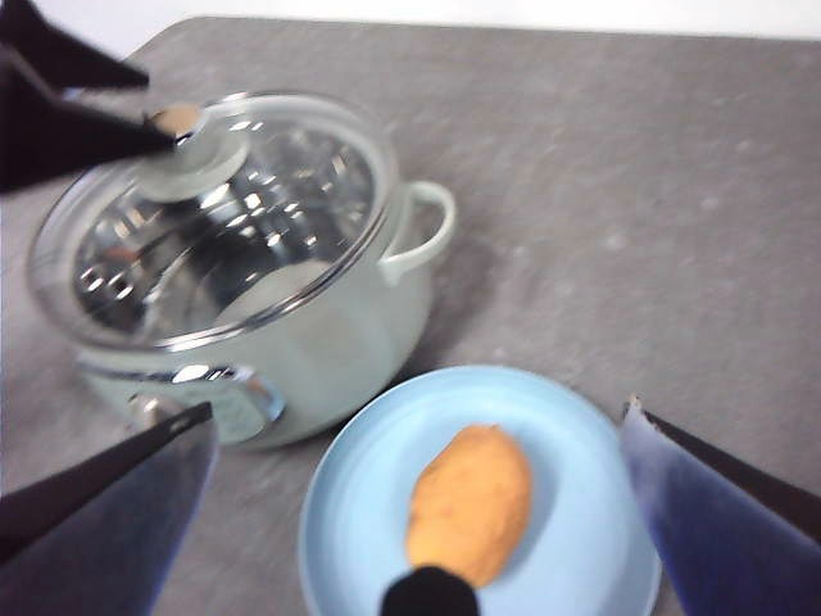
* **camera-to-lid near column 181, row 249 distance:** 452 mm.
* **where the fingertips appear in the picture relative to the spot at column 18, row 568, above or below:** Above.
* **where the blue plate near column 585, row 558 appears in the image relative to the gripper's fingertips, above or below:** Below.
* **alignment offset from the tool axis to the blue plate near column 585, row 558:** 92 mm to the right, then 176 mm down.
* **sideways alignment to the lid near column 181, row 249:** 185 mm to the left.
